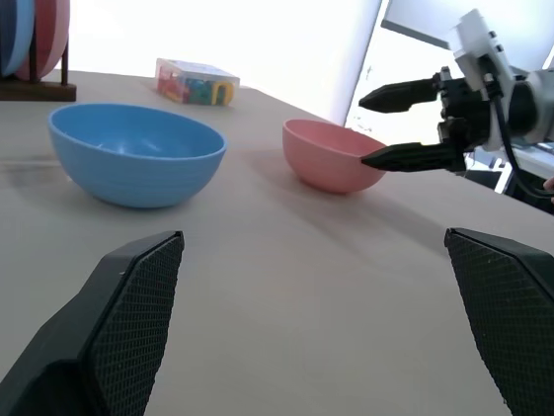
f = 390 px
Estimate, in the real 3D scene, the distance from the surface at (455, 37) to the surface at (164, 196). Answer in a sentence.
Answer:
The real-world distance between the surface at (455, 37) and the surface at (164, 196) is approximately 259mm.
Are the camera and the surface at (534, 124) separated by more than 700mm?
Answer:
no
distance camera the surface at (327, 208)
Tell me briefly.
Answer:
The camera is separated from the surface at (327, 208) by 395mm.
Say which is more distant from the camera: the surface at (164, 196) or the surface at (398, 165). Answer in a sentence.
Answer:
Of the surface at (164, 196) and the surface at (398, 165), the one farther from the camera is the surface at (398, 165).
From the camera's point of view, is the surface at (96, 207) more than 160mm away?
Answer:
yes
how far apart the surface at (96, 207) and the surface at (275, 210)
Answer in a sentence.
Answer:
The estimated distance from the surface at (275, 210) to the surface at (96, 207) is 150mm.
